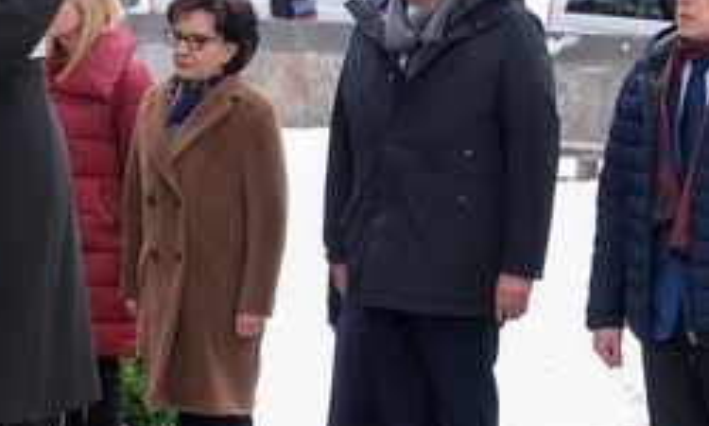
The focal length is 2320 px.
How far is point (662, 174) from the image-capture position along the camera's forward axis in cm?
539

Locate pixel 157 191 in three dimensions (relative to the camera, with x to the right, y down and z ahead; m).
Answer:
(-0.55, -0.06, 6.48)

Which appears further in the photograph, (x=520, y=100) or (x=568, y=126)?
(x=568, y=126)

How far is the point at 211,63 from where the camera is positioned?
21.0ft

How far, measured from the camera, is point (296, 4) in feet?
93.6

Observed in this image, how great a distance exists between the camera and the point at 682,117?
213 inches

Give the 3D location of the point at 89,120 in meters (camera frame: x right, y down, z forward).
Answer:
(-0.79, -0.27, 6.87)

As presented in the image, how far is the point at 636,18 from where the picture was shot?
26.8 metres

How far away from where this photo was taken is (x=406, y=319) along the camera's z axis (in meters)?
6.01

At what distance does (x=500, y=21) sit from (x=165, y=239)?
117cm

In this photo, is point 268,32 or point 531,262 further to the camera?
point 268,32

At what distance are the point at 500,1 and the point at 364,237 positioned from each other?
0.70m

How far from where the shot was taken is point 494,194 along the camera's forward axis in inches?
234

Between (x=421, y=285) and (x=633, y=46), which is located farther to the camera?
(x=633, y=46)

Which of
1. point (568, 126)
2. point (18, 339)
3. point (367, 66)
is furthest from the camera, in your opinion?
point (568, 126)

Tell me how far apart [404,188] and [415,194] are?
4 cm

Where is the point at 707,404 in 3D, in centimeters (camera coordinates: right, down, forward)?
(81, 44, 541)

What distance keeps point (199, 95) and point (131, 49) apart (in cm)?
52

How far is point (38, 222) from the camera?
5.24 m

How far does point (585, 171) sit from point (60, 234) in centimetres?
1290

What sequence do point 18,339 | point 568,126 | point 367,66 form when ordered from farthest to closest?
point 568,126
point 367,66
point 18,339

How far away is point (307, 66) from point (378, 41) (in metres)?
16.5

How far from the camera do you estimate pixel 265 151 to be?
641 cm
